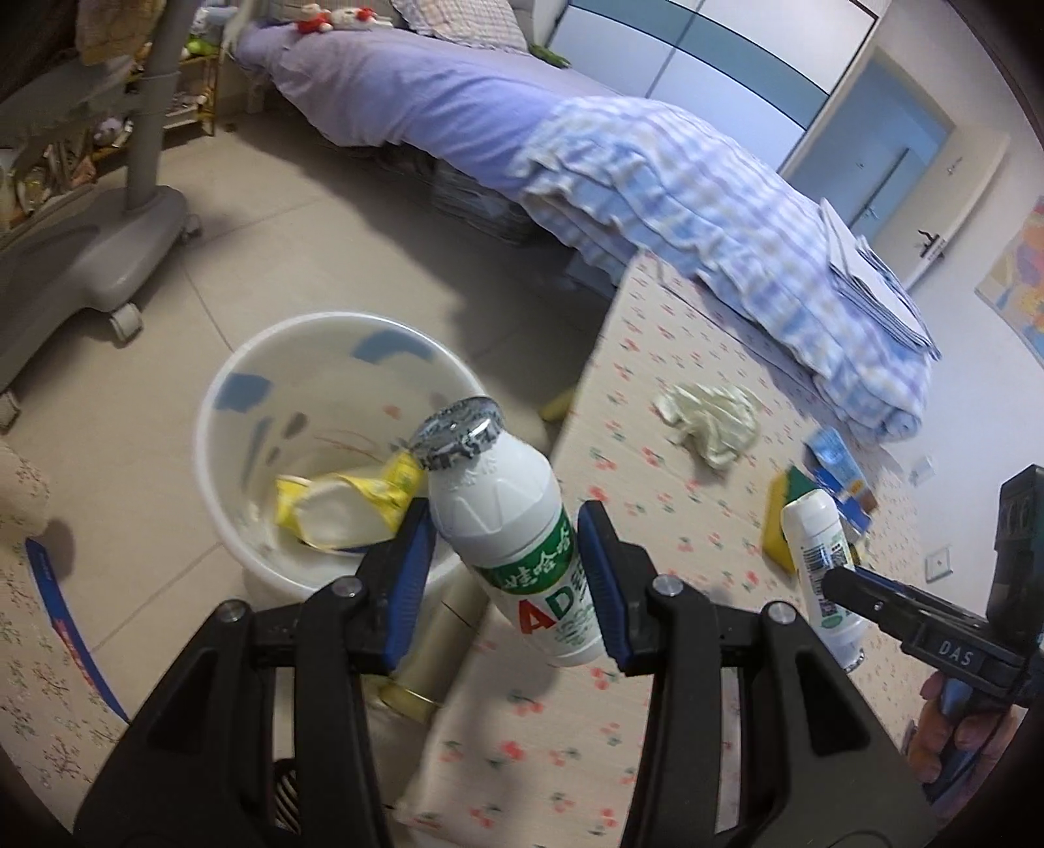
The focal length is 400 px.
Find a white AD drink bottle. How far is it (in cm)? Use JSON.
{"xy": [516, 535], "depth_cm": 9.3}
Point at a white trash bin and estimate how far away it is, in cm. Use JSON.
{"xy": [222, 418], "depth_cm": 19.4}
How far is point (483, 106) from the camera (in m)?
0.562
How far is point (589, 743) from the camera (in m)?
0.152
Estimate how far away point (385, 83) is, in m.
0.617
